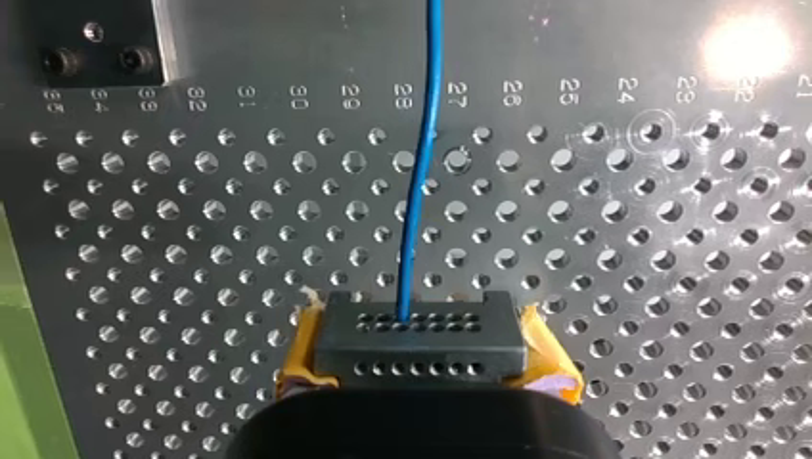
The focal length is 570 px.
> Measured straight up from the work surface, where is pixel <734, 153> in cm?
Its height is 0 centimetres.
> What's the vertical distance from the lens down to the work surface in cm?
The camera is at 22 centimetres.
